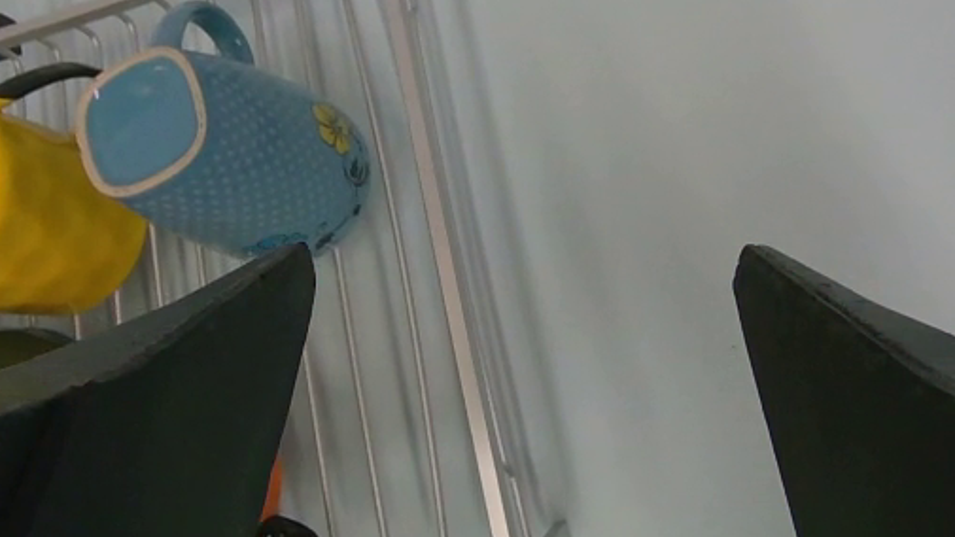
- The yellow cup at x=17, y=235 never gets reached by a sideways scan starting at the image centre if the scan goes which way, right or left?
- Right.
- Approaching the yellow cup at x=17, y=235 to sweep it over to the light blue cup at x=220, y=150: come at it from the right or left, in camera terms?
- Left.
